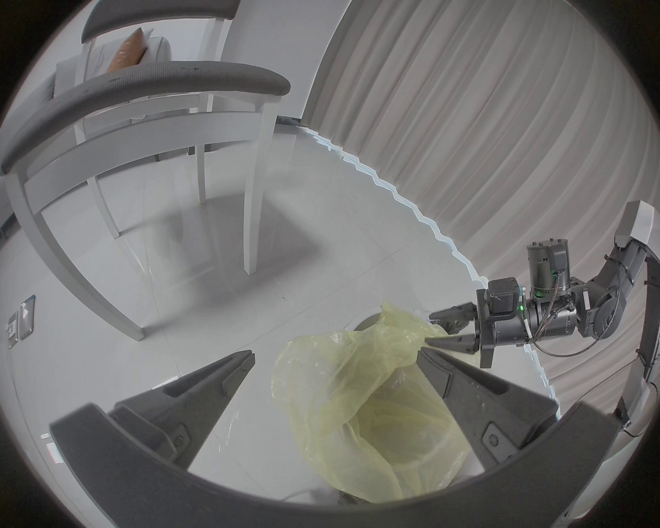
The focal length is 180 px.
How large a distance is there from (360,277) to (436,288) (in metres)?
0.420

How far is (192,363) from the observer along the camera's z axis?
0.292 meters

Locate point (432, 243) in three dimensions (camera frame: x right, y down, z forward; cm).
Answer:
(65.5, -14.3, 103.4)

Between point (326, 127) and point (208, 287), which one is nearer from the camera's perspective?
point (208, 287)

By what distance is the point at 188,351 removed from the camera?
0.990 ft

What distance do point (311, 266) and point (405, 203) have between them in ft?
3.441

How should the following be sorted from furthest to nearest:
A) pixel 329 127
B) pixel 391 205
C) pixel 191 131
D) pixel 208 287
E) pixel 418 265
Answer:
pixel 329 127
pixel 391 205
pixel 418 265
pixel 208 287
pixel 191 131

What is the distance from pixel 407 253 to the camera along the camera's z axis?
837 mm

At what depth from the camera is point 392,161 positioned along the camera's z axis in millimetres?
1192

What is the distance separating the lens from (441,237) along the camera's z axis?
1.137m

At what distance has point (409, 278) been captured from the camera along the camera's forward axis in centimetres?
72.2

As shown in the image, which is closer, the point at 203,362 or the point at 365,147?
the point at 203,362

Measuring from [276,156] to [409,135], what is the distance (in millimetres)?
938

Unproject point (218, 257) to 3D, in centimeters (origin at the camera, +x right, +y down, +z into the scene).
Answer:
(-32.4, -2.4, 46.6)

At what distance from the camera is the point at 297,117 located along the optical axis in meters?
1.582

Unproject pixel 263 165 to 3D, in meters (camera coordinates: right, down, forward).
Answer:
(-0.110, -0.165, 0.260)

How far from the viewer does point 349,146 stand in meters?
1.385

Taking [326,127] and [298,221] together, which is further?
[326,127]

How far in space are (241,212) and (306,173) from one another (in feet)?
1.770

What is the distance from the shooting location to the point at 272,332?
0.406 m

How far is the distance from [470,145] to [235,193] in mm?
1364

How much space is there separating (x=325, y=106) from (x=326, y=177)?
3.431 ft

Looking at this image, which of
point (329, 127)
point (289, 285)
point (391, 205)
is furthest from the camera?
point (329, 127)
